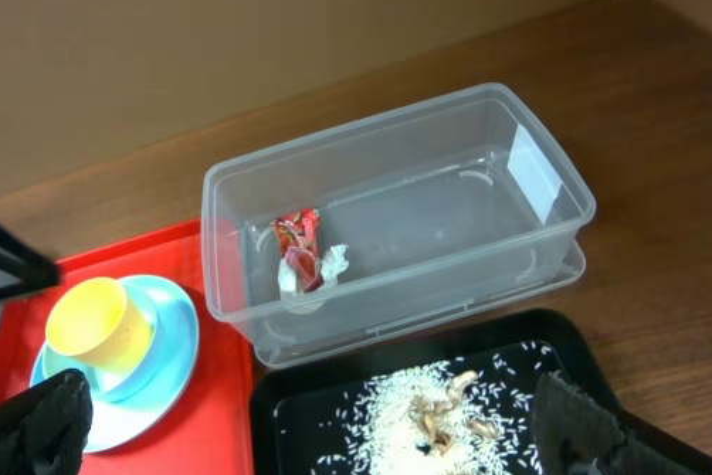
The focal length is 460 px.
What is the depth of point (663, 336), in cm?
37.2
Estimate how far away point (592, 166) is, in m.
0.49
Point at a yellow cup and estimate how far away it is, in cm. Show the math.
Location: (98, 329)
Opposite edges: (54, 305), (149, 339)
Size in the image = sqrt((149 - 54)^2 + (339 - 305)^2) = 101 px
True size ≈ 9.2 cm
Depth = focal length * true size / size in the image = 460 * 9.2 / 101 = 41.9 cm
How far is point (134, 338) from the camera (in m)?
0.41
